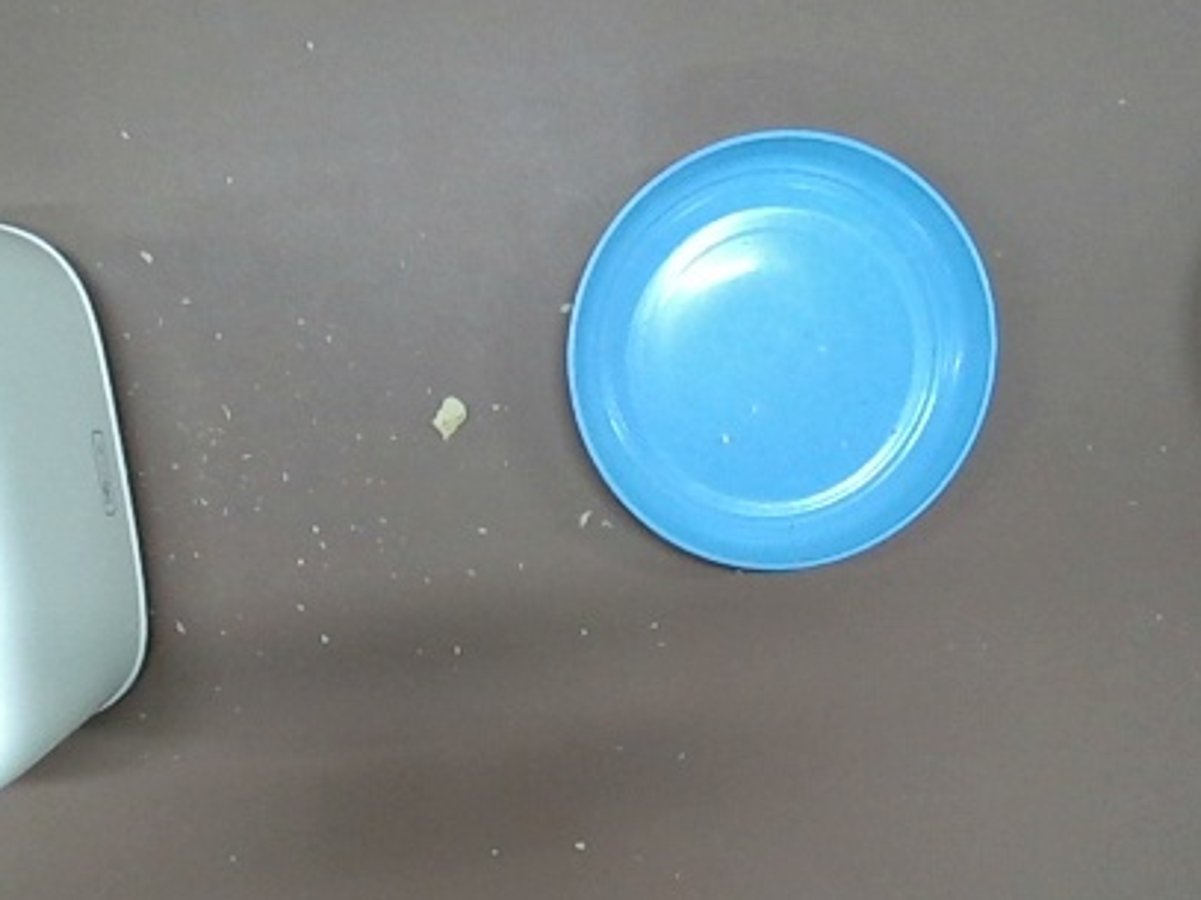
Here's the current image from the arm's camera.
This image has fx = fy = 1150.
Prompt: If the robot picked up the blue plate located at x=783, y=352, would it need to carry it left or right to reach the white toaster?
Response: left

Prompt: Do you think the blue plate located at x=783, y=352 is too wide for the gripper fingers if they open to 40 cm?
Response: no

